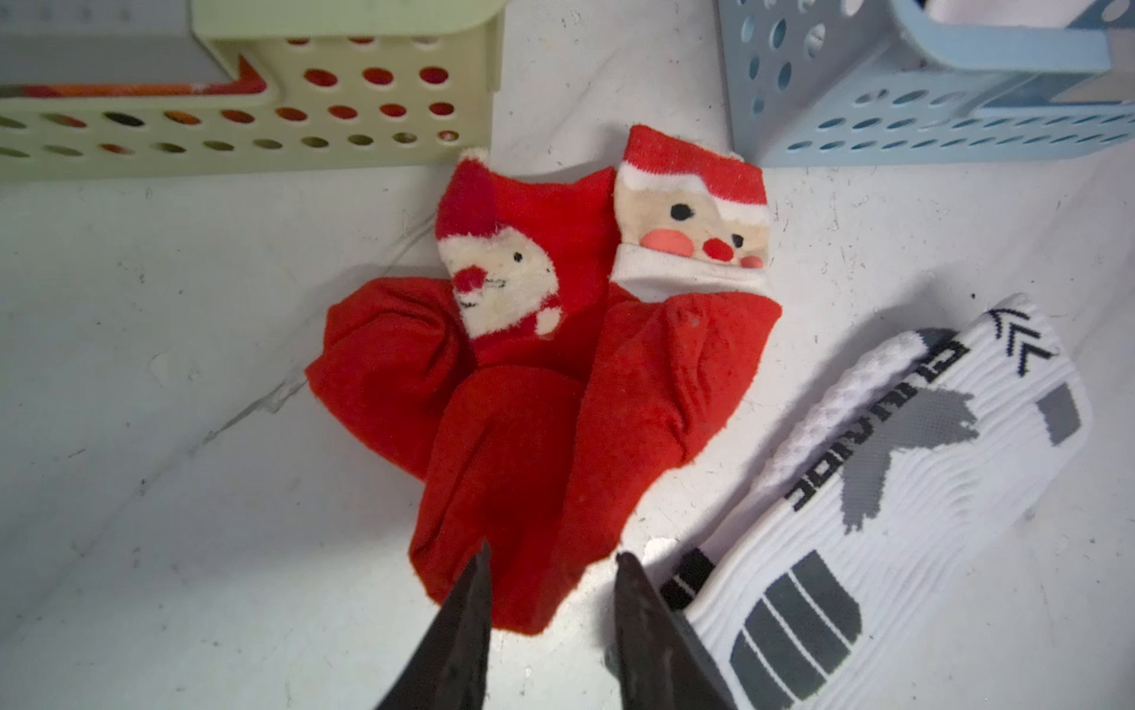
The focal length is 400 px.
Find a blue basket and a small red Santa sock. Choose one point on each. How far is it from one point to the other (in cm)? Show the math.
Blue basket: at (876, 87), depth ≈ 12.3 cm
Small red Santa sock: at (691, 312), depth ≈ 12.6 cm
Difference across the image ≈ 8.6 cm
Depth difference = 12.6 - 12.3 = 0.3 cm
Straight-line distance = √(difference across the image² + depth difference²) = √(8.6² + 0.3²) = 8.6 cm
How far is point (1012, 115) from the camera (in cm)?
14.4
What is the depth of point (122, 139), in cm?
12.0
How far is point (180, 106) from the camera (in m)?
0.106
